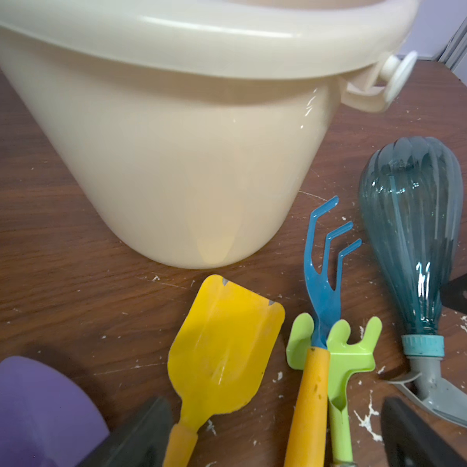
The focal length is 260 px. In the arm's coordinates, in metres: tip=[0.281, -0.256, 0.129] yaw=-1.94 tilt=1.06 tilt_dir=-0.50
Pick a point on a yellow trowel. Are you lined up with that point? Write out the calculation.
Yellow trowel: at (221, 349)
Where the gripper would land if lowered vertically: (236, 415)
Error right in the image ≈ -0.016 m
Error up in the image ≈ 0.040 m
Image right, in the arm's axes = (cos(yaw), sin(yaw)) = (cos(-1.94), sin(-1.94)) = (-0.361, -0.933)
Image up, in the arm's axes = (-sin(yaw), cos(yaw)) = (0.933, -0.361)
Move = error right · image right + error up · image up = -0.016 · (-0.361, -0.933) + 0.040 · (0.933, -0.361) = (0.043, 0.000) m
New position = tip + move = (0.281, -0.256) + (0.043, 0.000) = (0.324, -0.256) m
Length of the move = √(0.043² + 0.000²) = 0.043 m
Lined up (within 0.02 m)? 0.043 ≥ 0.02, so no
